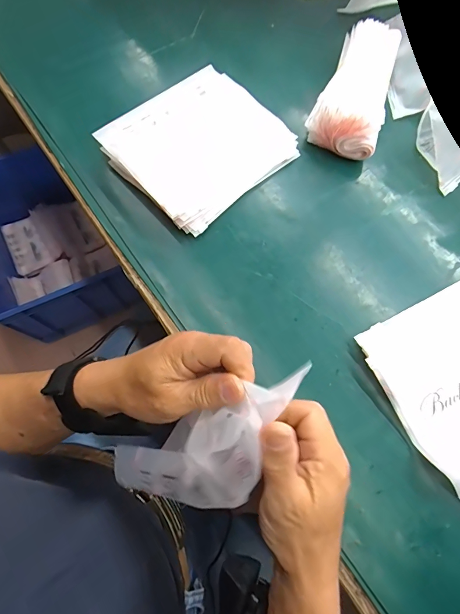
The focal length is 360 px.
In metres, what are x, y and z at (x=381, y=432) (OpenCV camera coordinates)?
(0.153, 0.127, 0.367)

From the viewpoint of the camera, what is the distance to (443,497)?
0.35 meters

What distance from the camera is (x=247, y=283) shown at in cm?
41.3

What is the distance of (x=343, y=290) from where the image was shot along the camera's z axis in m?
0.41

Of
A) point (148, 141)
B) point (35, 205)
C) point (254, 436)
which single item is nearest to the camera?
point (254, 436)

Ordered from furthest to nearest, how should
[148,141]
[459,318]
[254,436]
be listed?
[148,141] > [459,318] > [254,436]

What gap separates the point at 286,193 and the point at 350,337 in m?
0.20

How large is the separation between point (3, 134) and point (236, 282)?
141.2cm

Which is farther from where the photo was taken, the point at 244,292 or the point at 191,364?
the point at 244,292

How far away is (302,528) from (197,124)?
0.45 m

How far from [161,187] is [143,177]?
0.93 inches

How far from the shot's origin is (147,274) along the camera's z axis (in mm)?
416

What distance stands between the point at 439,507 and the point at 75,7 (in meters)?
0.85

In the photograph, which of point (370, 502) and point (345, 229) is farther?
point (345, 229)

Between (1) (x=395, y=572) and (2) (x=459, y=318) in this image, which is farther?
(2) (x=459, y=318)

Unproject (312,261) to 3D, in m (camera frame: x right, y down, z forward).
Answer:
(0.096, -0.053, 0.423)

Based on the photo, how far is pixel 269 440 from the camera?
9.33 inches

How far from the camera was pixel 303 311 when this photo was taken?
0.40m

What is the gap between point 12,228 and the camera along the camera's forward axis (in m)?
1.21

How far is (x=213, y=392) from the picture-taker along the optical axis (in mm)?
266

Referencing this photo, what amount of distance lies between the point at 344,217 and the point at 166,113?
0.857 ft

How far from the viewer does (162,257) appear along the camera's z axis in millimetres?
422

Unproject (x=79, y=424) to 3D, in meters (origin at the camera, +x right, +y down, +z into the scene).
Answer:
(-0.136, 0.106, 0.326)
